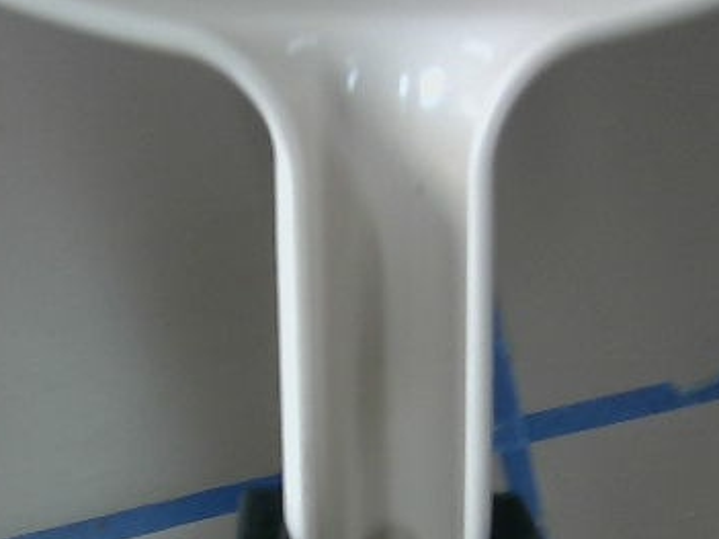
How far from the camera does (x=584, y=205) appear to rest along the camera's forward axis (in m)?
0.296

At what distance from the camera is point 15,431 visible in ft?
0.959

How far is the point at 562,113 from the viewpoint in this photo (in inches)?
11.55

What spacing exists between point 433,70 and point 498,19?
0.041ft

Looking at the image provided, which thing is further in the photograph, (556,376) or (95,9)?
(556,376)

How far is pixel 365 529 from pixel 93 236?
0.553 feet

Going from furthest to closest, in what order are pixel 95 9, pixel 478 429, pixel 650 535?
pixel 650 535
pixel 95 9
pixel 478 429

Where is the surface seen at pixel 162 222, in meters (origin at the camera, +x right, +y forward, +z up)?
(-0.060, 0.288, 0.014)

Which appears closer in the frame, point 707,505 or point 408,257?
point 408,257

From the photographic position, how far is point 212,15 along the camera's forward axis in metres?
0.159

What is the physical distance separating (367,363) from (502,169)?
0.157 metres

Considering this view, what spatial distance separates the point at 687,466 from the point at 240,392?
0.144 metres

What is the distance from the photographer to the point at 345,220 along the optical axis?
147 millimetres

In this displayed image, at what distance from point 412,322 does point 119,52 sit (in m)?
0.169

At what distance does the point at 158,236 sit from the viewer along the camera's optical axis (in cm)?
28.9

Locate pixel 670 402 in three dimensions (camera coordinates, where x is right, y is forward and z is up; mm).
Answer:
(98, 303, -42)

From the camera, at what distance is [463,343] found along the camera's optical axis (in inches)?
5.80

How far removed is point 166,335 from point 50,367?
0.126 feet

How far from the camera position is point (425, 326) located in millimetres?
148

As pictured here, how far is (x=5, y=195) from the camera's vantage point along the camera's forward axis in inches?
11.20

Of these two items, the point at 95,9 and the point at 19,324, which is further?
the point at 19,324

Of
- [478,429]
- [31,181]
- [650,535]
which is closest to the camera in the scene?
[478,429]

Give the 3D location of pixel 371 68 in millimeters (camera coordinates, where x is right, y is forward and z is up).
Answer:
(2, 150, 31)
